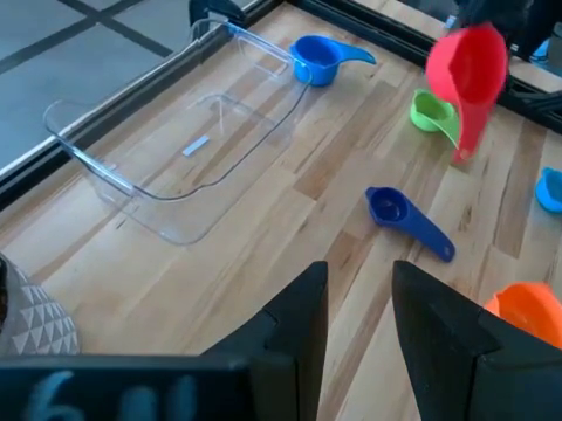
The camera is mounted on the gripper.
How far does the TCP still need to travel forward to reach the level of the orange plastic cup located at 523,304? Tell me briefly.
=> Approximately 27.2 cm.
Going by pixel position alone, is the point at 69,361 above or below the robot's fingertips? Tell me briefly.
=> The point at 69,361 appears below the robot's fingertips in the image.
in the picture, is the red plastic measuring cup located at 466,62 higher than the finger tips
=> Yes.
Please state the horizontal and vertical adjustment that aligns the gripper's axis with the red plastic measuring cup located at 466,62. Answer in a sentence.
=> To center the red plastic measuring cup located at 466,62 on the tool axis, the gripper moves 12.6 cm right and 6.9 cm up.
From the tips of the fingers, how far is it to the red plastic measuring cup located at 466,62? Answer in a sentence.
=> The fingertips are 34.6 cm from the red plastic measuring cup located at 466,62.
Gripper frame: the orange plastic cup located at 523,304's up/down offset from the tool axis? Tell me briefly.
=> Target offset 18.8 cm down.
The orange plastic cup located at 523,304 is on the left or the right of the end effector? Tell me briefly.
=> Right, no doubt.
